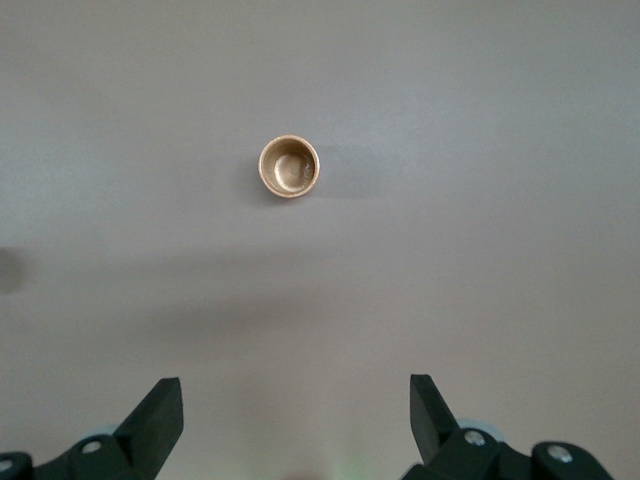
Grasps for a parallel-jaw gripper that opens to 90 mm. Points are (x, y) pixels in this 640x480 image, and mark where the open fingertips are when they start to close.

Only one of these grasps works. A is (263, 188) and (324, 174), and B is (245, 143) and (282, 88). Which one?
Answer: A

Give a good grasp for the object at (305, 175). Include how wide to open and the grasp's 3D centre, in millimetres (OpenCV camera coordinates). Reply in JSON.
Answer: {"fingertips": [[257, 167], [320, 151]], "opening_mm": 90, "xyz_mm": [-47, -113, 536]}

